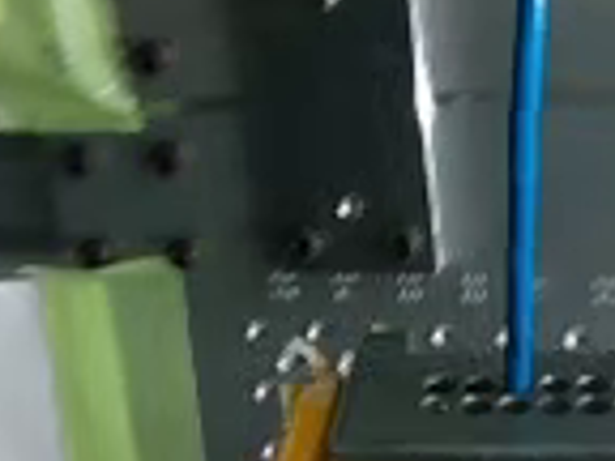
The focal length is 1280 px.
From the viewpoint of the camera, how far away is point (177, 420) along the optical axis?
419mm

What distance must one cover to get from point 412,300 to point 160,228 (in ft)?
0.267

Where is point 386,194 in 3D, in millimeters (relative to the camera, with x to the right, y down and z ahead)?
(22, -10, 365)

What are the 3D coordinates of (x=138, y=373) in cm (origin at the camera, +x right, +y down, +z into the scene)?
(-5.2, 4.5, 42.0)

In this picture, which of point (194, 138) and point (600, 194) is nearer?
point (600, 194)

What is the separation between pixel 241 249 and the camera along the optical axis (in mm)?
393

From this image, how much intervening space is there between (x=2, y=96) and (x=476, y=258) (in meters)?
0.152

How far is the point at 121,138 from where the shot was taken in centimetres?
39.9

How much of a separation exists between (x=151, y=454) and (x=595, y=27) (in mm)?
200

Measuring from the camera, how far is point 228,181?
38.9 centimetres

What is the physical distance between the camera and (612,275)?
0.349 meters

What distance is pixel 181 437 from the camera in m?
0.420

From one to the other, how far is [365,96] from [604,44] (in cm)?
6.9

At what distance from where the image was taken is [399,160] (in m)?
0.361

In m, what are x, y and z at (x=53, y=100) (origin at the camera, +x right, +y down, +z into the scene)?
(-0.074, -0.039, 0.402)

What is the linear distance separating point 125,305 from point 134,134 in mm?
55

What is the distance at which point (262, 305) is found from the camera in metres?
0.396

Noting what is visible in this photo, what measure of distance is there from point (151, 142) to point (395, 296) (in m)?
0.086

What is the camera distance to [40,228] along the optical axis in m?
0.426
